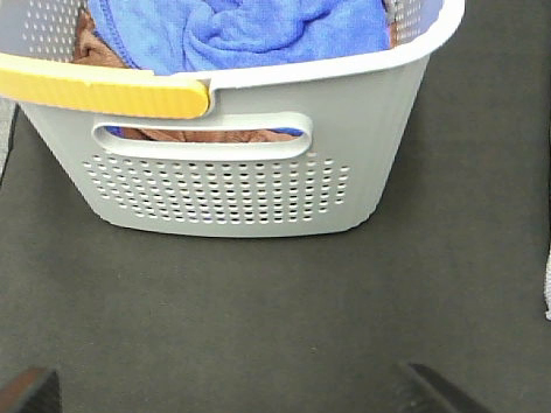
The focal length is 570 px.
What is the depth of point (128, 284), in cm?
43.9
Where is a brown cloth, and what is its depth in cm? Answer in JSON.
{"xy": [92, 51], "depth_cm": 44.6}
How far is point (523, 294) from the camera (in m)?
0.405
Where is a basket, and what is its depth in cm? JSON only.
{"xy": [319, 181], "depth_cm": 36.0}
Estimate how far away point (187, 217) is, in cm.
41.3
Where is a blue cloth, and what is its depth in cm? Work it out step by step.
Pixel: (173, 35)
Edges: (100, 37), (389, 37)
Size in the image = 389 - 100 = 289 px
Real size ≈ 22.0 cm
Distance from the camera = focal length * real size / size in the image = 570 * 22.0 / 289 = 43.4 cm
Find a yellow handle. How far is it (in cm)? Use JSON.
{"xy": [22, 78], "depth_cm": 28.5}
